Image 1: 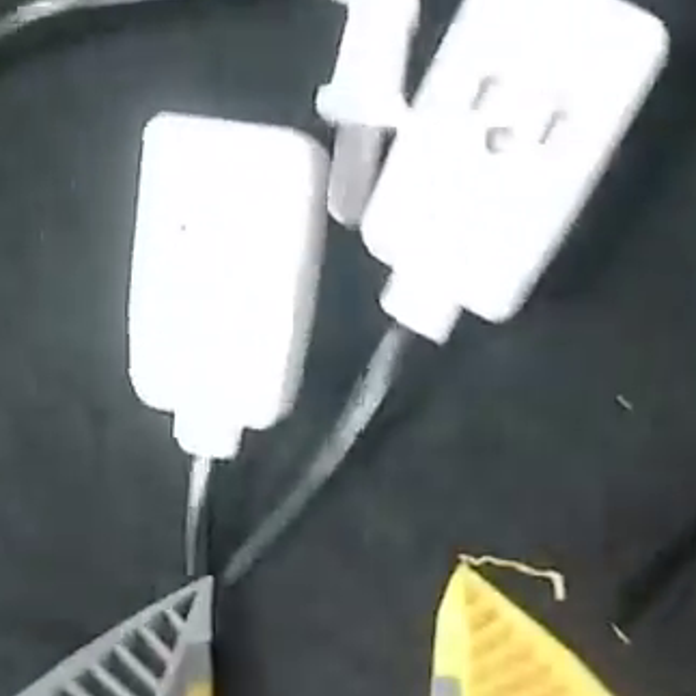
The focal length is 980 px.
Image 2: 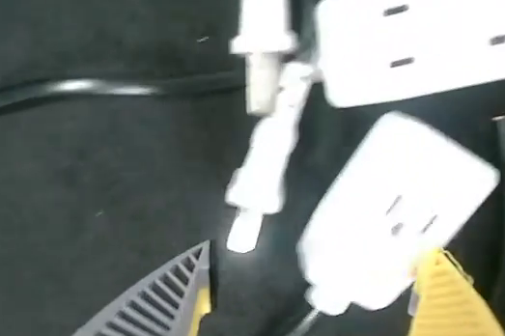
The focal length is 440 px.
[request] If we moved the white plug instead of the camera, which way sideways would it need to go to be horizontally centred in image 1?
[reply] right
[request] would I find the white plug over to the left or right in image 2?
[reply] right
